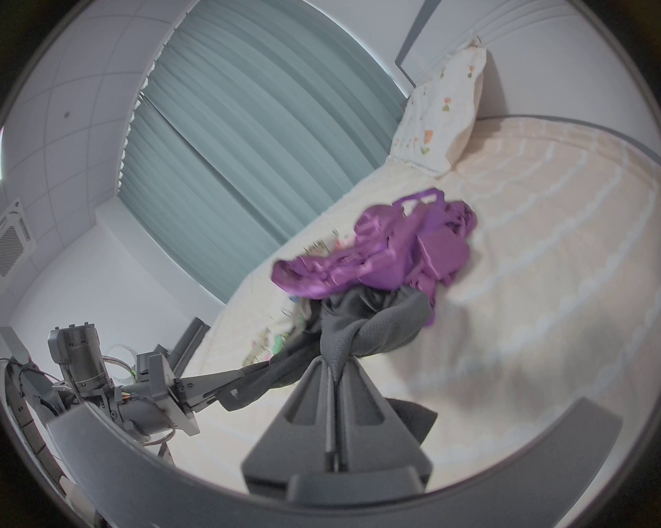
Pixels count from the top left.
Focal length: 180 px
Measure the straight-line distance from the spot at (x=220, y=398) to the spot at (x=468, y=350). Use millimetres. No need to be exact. 255 mm
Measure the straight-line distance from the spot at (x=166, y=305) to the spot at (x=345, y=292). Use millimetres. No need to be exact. 3180 mm
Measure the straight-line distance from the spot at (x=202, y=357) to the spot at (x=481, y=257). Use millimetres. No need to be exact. 1264 mm
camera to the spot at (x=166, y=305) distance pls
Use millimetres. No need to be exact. 2092 mm
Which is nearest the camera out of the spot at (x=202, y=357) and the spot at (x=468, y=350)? The spot at (x=468, y=350)
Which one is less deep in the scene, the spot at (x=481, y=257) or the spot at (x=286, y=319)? The spot at (x=481, y=257)
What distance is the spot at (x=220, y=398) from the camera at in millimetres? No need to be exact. 138 mm
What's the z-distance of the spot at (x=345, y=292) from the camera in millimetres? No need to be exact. 227 mm
